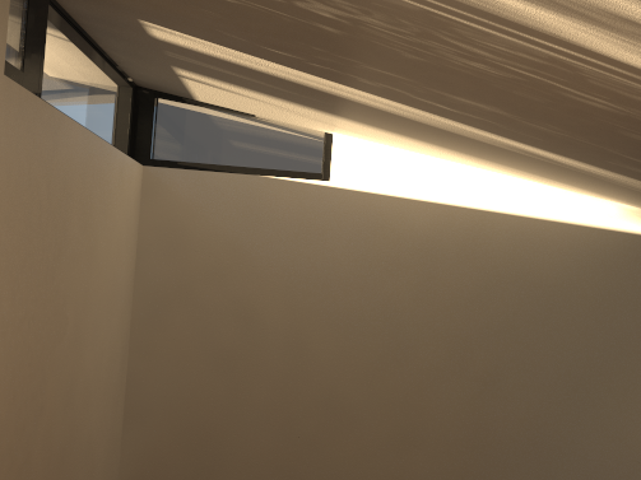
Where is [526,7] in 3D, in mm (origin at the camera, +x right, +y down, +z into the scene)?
(637, -725, 3462)

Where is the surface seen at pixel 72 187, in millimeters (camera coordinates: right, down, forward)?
(-1116, -236, 5444)

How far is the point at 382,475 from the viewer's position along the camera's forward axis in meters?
7.01

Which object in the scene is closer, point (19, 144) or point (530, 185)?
point (19, 144)

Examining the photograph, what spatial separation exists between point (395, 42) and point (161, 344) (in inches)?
130

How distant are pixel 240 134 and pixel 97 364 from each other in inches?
70.1

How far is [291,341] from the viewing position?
23.2 ft

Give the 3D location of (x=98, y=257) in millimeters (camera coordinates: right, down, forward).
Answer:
(-1123, 95, 6100)

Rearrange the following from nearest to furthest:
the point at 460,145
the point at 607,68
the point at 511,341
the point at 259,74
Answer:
1. the point at 607,68
2. the point at 259,74
3. the point at 460,145
4. the point at 511,341

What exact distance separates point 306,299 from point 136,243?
3.50 feet

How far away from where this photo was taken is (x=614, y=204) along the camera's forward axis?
707 centimetres

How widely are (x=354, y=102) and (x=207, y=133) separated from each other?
5.24ft

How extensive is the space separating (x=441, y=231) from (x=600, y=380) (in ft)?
4.59

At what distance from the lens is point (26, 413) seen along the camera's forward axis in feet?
16.2

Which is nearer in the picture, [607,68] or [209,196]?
[607,68]

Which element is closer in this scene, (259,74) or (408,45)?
(408,45)

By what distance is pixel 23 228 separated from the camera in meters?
4.72

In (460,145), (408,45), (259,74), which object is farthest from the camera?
(460,145)

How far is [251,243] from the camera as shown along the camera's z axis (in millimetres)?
7109

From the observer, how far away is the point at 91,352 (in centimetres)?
607

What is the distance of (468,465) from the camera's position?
23.0 ft

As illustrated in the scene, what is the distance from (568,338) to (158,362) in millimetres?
2538

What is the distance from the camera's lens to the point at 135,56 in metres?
6.21
